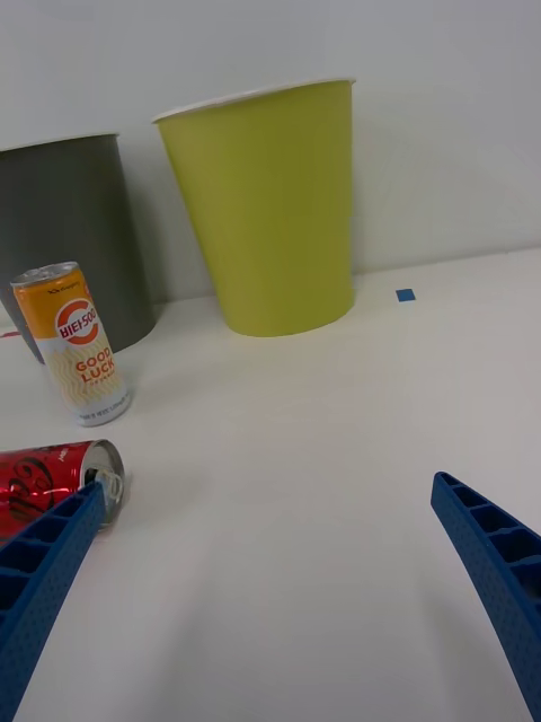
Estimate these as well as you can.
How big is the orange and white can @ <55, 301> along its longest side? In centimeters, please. 13.9
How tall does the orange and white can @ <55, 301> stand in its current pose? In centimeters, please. 13.2
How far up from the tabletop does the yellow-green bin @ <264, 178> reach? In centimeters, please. 22.4
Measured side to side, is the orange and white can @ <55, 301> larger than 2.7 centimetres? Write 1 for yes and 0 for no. 1
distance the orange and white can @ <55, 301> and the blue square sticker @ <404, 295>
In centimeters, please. 37.6
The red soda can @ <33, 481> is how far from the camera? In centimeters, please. 25.5
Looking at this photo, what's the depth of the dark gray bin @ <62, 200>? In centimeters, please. 43.6
